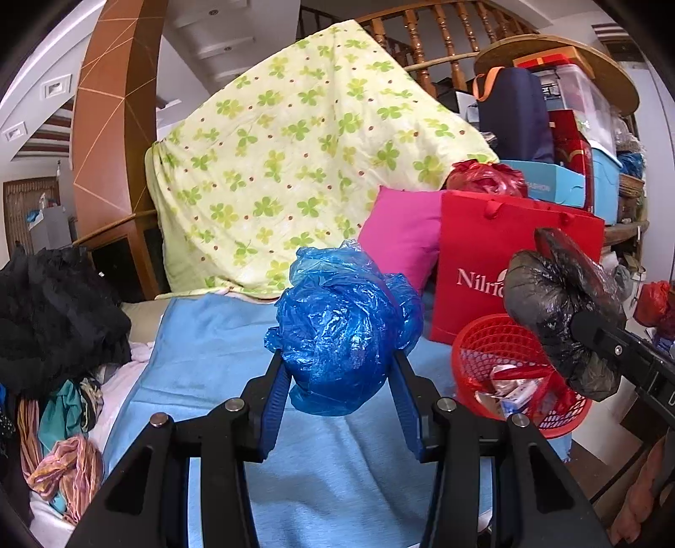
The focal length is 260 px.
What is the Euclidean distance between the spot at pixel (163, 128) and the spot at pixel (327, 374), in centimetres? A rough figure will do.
Approximately 498 centimetres.

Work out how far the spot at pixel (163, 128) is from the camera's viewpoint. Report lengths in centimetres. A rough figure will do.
301 centimetres, roughly.

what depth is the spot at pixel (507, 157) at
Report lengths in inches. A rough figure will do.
Approximately 24 inches.

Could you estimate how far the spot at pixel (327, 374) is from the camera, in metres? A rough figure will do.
Estimated at 0.10 metres.

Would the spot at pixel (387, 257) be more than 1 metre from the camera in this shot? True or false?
False

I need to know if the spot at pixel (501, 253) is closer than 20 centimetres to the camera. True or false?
False

